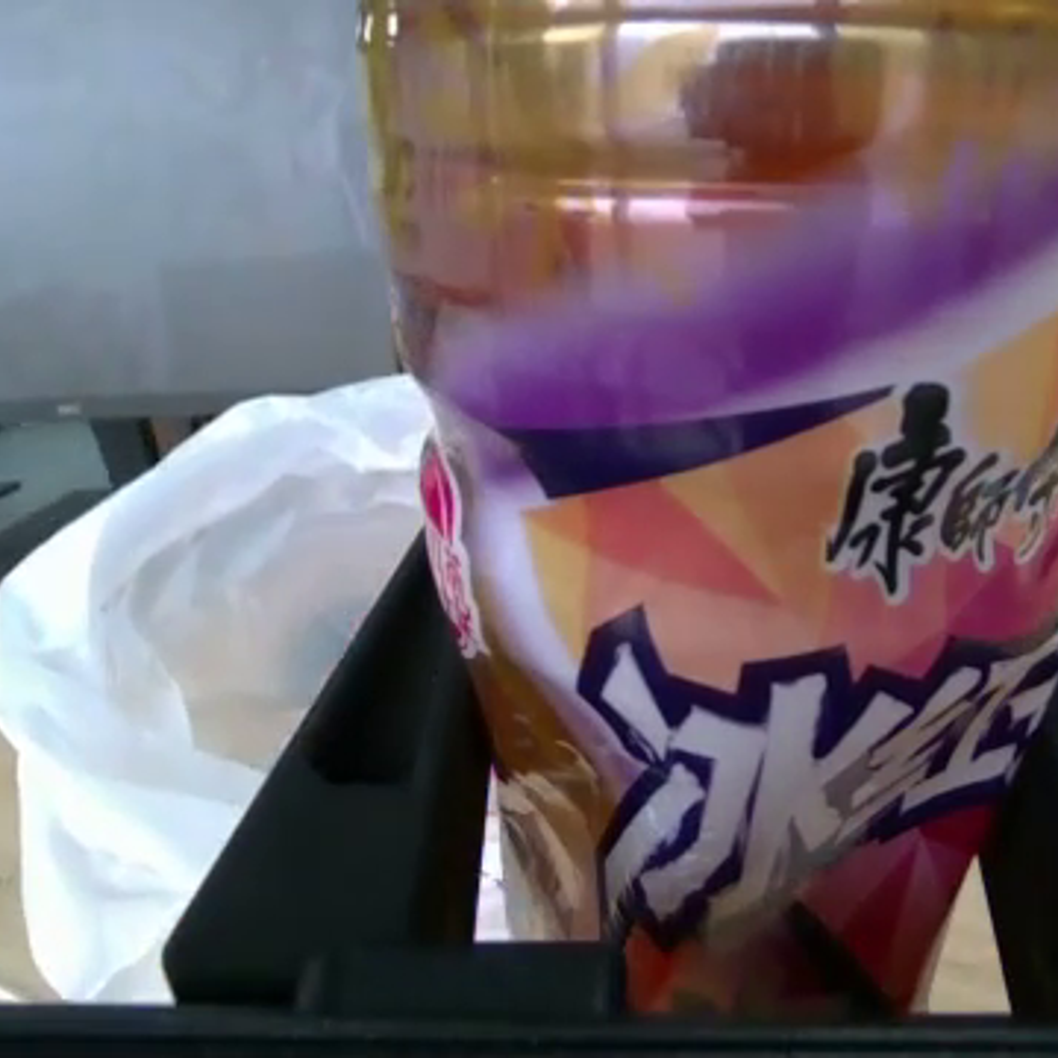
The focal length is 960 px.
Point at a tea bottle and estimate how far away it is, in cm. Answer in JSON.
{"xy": [783, 501], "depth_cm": 6.4}
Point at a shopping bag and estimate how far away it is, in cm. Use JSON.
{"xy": [224, 706], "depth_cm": 43.3}
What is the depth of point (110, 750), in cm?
33.8
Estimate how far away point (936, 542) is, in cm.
6.8
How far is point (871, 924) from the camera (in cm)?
8.8
